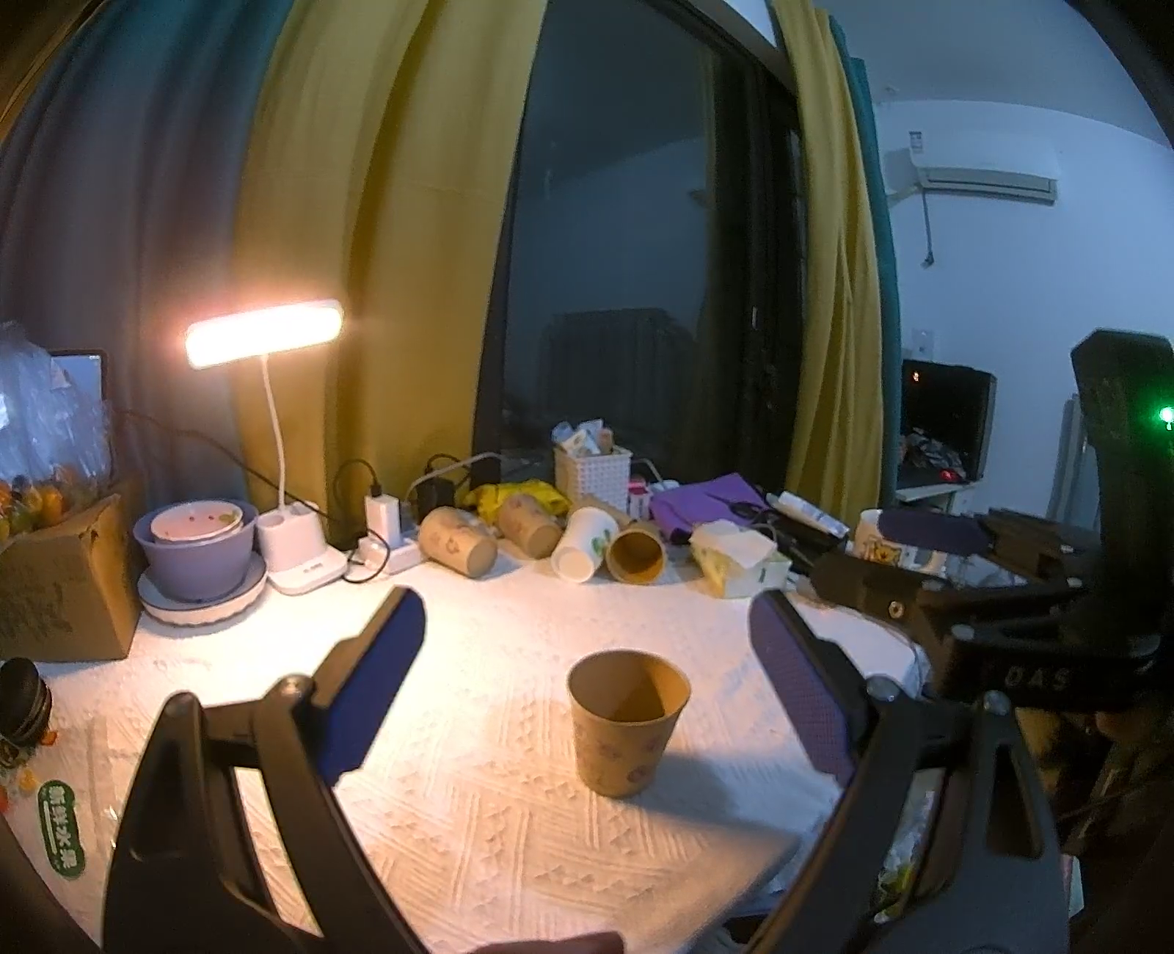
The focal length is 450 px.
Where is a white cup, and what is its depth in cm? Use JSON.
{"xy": [577, 558], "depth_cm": 52.3}
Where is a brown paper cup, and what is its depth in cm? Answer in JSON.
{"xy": [629, 697], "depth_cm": 27.9}
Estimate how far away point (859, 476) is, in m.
1.09
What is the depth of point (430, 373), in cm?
57.3
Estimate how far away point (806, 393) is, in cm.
110.1
